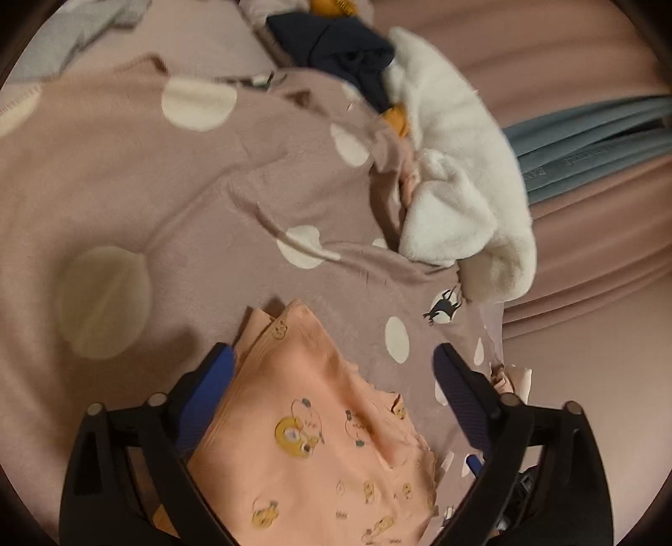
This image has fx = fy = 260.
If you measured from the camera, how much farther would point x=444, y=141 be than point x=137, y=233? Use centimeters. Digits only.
21.9
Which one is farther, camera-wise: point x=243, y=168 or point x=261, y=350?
point x=243, y=168
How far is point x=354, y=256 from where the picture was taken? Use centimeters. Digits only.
29.2
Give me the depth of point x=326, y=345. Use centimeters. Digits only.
19.5
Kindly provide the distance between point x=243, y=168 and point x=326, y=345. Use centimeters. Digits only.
15.7
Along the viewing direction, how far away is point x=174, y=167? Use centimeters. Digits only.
14.8
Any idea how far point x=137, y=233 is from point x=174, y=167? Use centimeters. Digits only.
5.8
